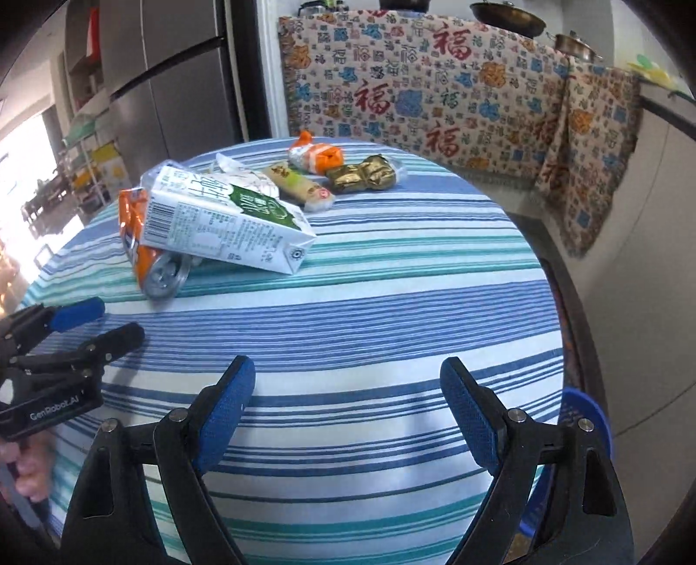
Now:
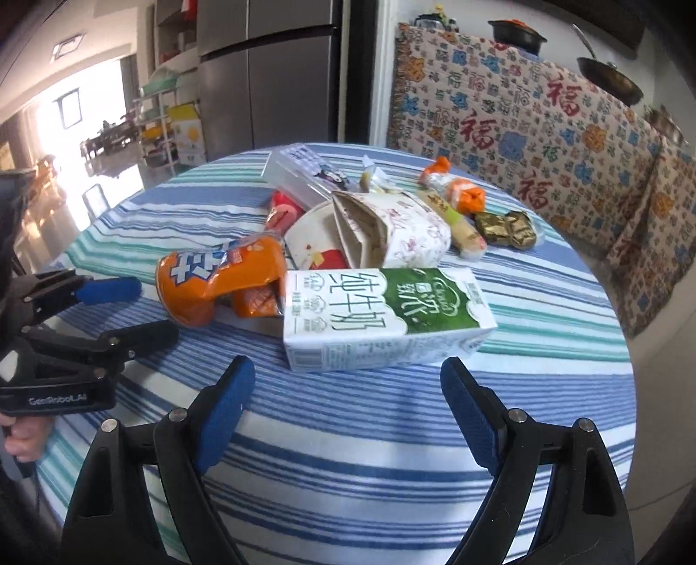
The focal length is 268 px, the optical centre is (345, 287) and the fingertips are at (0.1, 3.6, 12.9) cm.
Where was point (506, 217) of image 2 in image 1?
[360, 164]
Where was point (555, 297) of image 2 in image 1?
[422, 222]
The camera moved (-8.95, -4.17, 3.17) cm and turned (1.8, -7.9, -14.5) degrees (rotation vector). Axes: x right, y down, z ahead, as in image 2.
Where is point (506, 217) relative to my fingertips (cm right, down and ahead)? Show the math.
Same point in image 1: (360, 164)
Lens distortion: too large to triangulate
Depth by eye ≈ 25.4 cm
Right of the camera ≈ 18.0 cm
Down from the camera ≈ -7.8 cm
From the fingertips = (right, down, depth) − fingertips = (18.0, -7.8, 25.4) − (0.1, 3.6, 12.9) = (17.9, -11.4, 12.5) cm
Between the fingers? no
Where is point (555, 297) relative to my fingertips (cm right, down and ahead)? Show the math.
Same point in image 1: (422, 222)
Lens distortion: too large to triangulate
Depth by eye ≈ 20.5 cm
Right of the camera ≈ 20.9 cm
Down from the camera ≈ 1.0 cm
From the fingertips = (right, down, depth) − fingertips = (20.9, 1.0, 20.5) − (0.1, 3.6, 12.9) = (20.8, -2.6, 7.6) cm
Between the fingers? no
